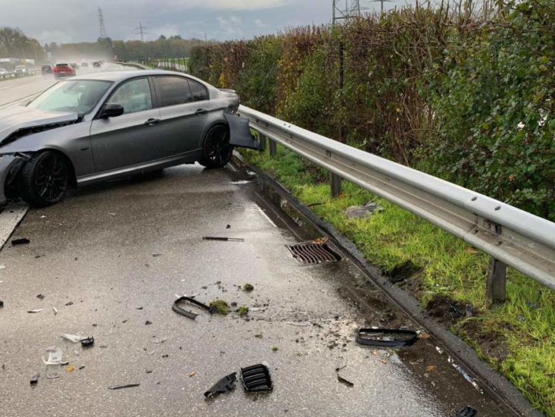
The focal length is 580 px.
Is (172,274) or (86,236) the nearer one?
(172,274)

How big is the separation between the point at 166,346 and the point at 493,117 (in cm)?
331

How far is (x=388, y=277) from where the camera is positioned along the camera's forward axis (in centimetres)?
488

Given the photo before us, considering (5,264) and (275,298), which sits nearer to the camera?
(275,298)

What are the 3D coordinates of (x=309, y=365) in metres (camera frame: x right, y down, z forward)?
(0.19, 0.94, 3.50)

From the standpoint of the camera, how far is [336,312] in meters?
4.26

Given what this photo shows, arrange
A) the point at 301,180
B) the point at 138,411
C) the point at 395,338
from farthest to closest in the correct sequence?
1. the point at 301,180
2. the point at 395,338
3. the point at 138,411

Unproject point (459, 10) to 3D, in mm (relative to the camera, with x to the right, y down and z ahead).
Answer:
(2096, -2275, 6722)

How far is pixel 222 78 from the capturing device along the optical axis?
61.5 feet

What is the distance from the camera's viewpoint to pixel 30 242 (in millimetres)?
5979

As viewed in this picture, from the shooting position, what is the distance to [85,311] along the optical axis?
4.30m

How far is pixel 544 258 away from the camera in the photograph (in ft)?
11.3

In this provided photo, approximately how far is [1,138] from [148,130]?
207cm

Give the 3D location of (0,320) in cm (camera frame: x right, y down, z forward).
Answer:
(-198, 80, 416)

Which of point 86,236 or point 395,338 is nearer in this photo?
point 395,338

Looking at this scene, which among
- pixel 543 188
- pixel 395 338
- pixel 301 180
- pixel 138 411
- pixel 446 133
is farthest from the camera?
pixel 301 180

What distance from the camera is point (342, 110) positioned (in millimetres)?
9216

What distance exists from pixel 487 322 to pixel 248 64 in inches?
507

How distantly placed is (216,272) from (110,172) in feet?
11.7

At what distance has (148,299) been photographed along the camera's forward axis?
4.49 meters

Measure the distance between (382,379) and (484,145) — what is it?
278 cm

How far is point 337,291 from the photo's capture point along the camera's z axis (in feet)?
15.3

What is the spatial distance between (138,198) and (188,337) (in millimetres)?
4257
